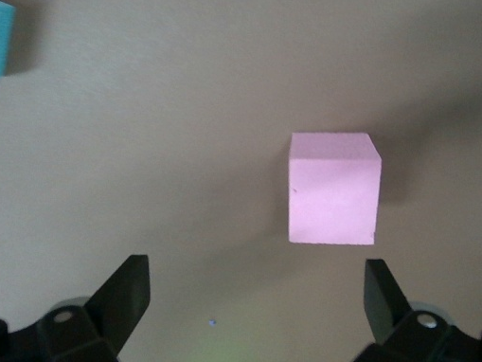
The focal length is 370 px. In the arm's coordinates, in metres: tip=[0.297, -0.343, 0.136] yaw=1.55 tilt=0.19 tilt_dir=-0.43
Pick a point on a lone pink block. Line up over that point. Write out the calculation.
Lone pink block: pixel (335, 188)
Going straight down, the gripper lands at: (280, 169)
Offset right in the picture ≈ 0.041 m
Offset up in the picture ≈ 0.008 m (as if seen from straight overhead; perspective puts the point's pixel below the landing spot)
Picture right, in the arm's axes = (cos(yaw), sin(yaw)) = (cos(1.55), sin(1.55)) = (0.021, 1.000)
Picture up, in the arm's axes = (-sin(yaw), cos(yaw)) = (-1.000, 0.021)
Move = offset right × picture right + offset up × picture up = 0.041 × (0.021, 1.000) + 0.008 × (-1.000, 0.021) = (-0.007, 0.041) m
Target = tip + move = (0.297, -0.343) + (-0.007, 0.041) = (0.290, -0.302) m
Distance to move = √((-0.007)² + 0.041²) = 0.042 m
Lined up before the move (within 0.02 m)? 0.042 ≥ 0.02, so no
